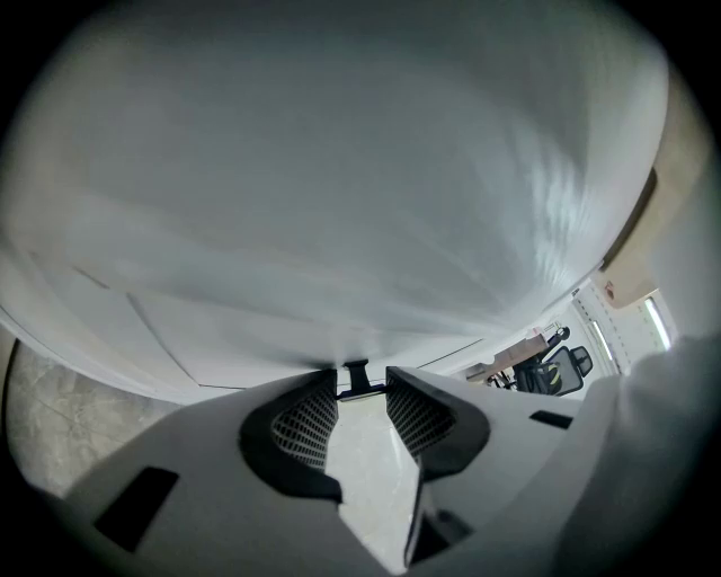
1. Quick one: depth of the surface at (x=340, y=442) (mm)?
Roughly 492 millimetres from the viewpoint.
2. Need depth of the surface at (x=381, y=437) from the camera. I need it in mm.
That's 571 millimetres.
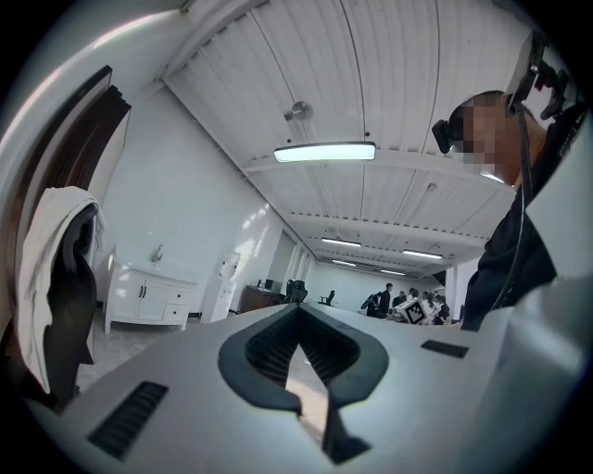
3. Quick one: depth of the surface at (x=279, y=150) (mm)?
Roughly 1581 millimetres from the viewpoint.
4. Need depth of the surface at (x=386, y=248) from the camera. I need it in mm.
That's 4388 millimetres.
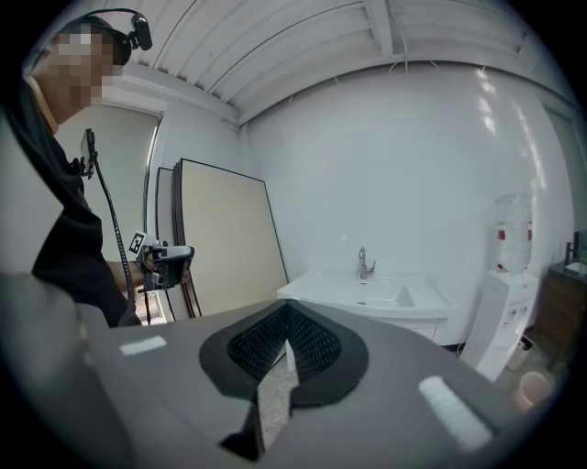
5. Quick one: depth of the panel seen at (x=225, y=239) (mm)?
Roughly 1001 millimetres from the viewpoint.
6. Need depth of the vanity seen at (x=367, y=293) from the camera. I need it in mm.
That's 768 millimetres.
